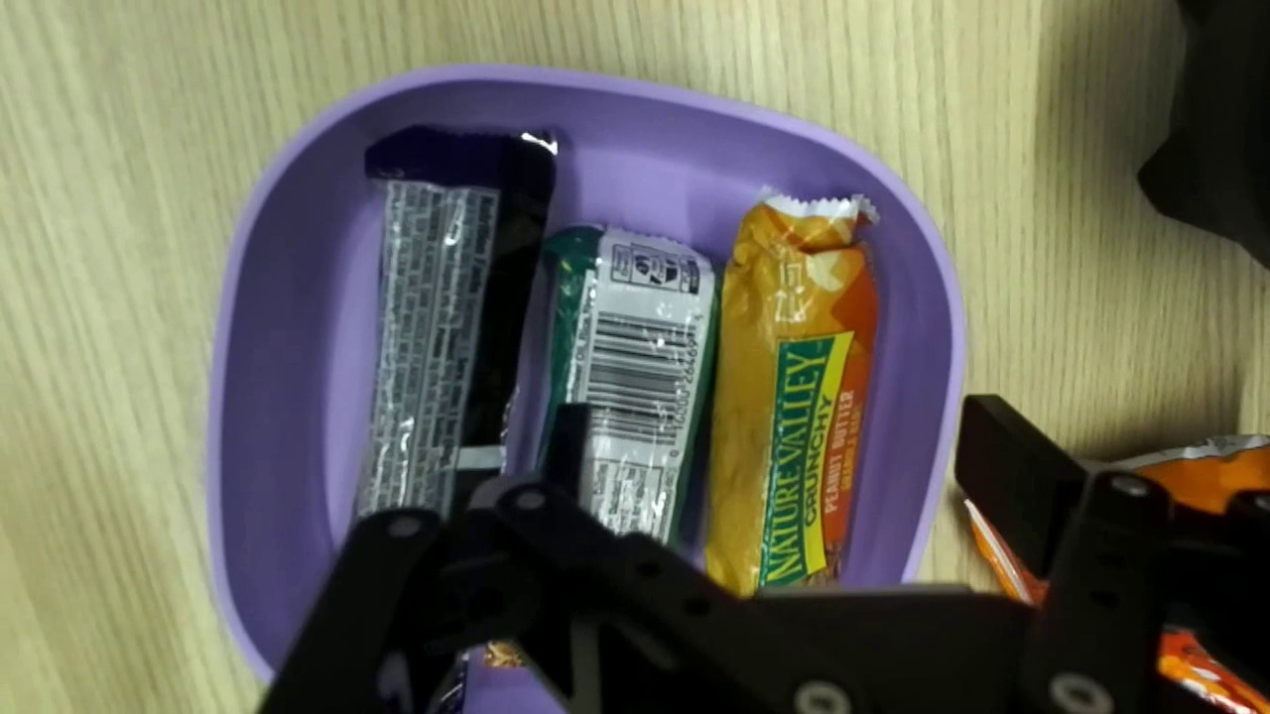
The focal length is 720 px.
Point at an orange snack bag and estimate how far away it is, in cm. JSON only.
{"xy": [800, 294], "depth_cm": 17.1}
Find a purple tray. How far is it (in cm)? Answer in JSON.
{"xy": [672, 152], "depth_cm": 19.2}
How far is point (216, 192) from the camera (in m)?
0.189
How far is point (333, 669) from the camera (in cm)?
7.9
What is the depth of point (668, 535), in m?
0.191
